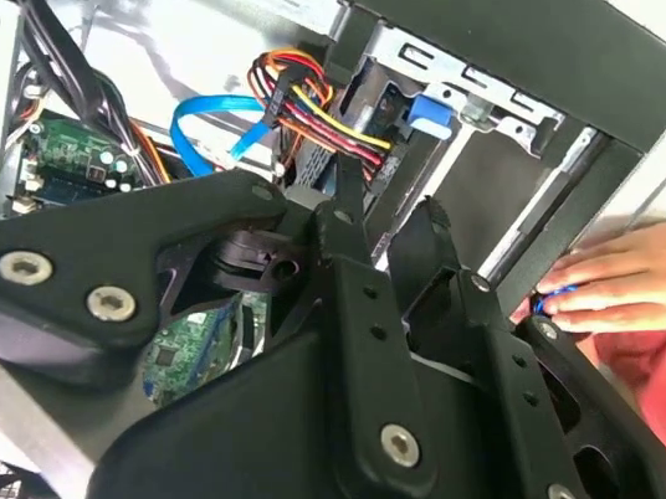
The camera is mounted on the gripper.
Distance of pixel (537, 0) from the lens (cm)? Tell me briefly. Maybe 15.0cm.
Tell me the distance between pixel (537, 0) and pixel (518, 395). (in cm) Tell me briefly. Estimated: 12.8cm.
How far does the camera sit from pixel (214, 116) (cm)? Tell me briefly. Approximately 33.4cm.
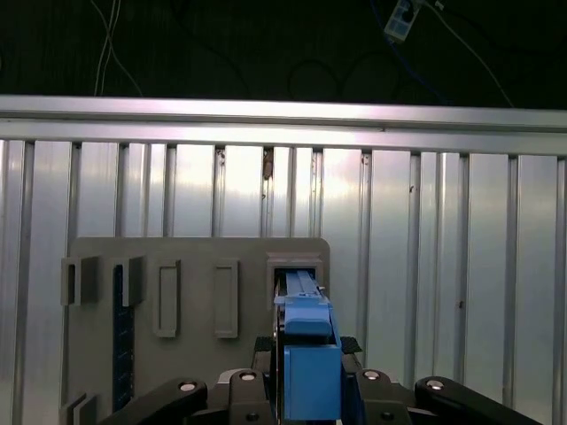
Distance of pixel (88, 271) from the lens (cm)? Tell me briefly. Maybe 26.5cm.
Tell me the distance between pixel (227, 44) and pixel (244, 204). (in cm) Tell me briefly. Estimated: 102.3cm.
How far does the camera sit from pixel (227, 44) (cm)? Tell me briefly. Approximately 113.8cm.
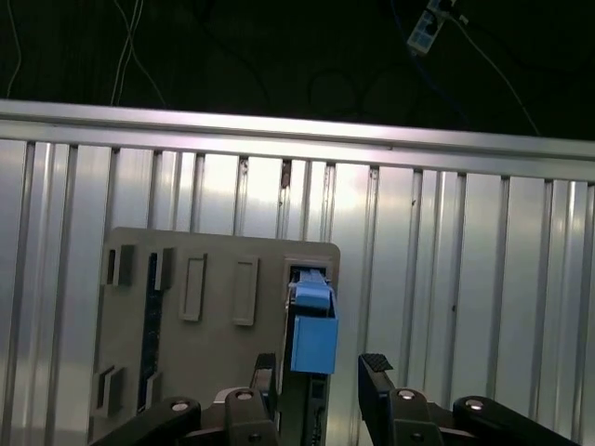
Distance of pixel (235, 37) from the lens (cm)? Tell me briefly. Maybe 119.5cm.
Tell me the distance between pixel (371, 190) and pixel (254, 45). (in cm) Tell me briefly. Estimated: 103.6cm.
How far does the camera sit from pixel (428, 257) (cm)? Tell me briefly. Approximately 33.6cm.
